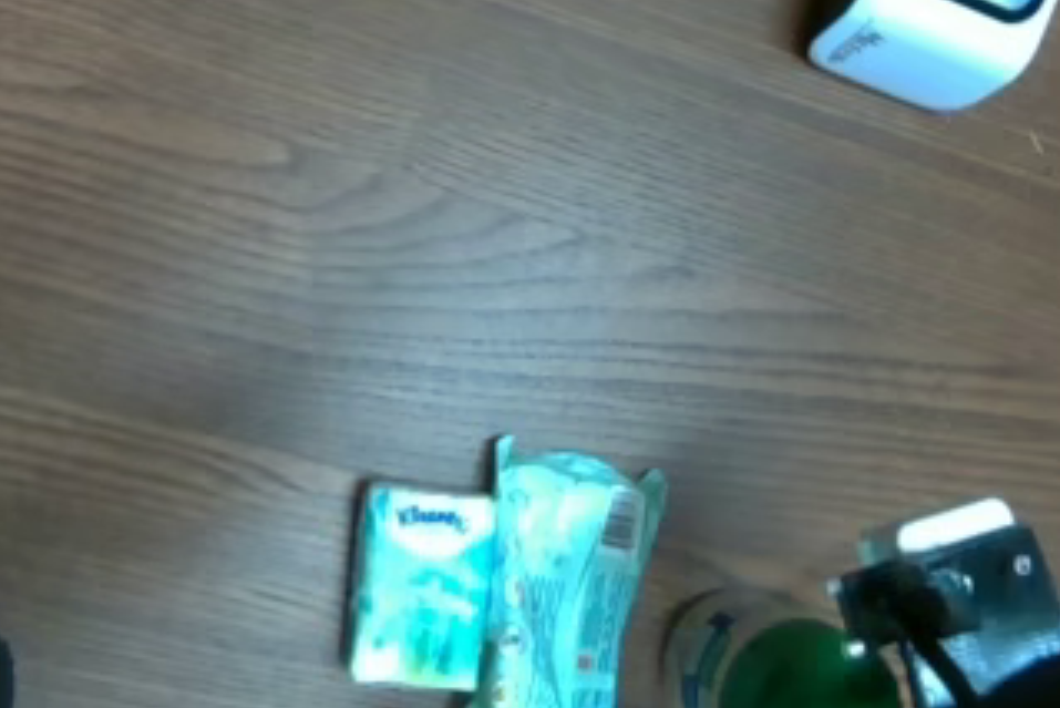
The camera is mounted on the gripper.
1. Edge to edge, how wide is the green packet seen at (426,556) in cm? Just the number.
5.1
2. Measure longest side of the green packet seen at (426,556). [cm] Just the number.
7.6
